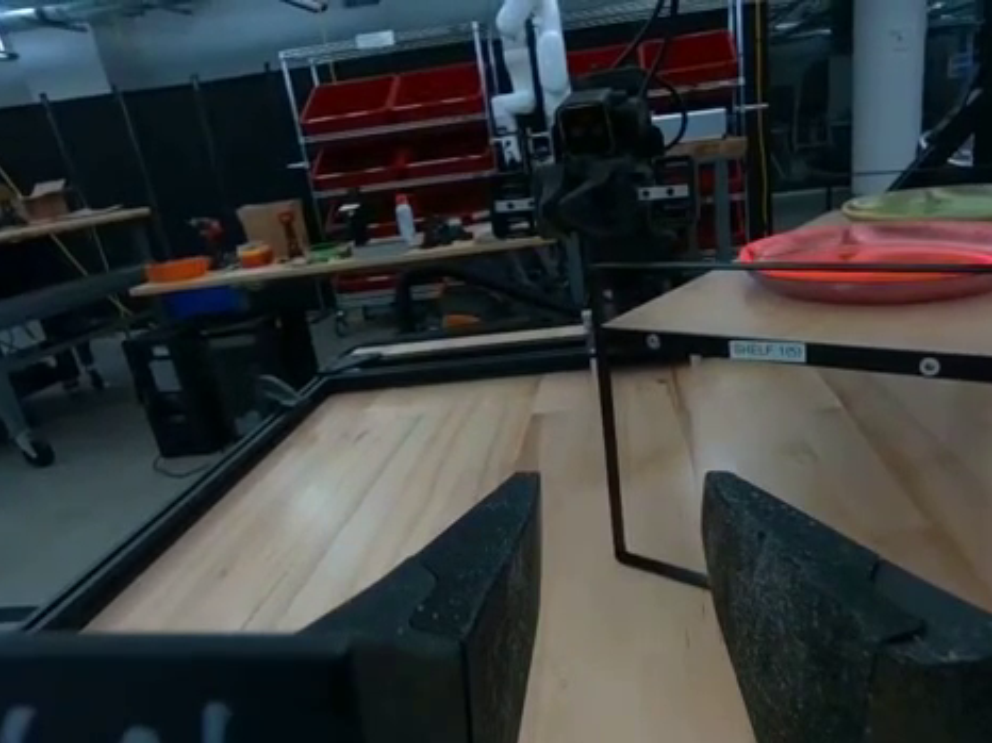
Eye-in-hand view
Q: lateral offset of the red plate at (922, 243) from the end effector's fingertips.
Right: 19.9 centimetres
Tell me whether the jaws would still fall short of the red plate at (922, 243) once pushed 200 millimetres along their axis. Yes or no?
Yes
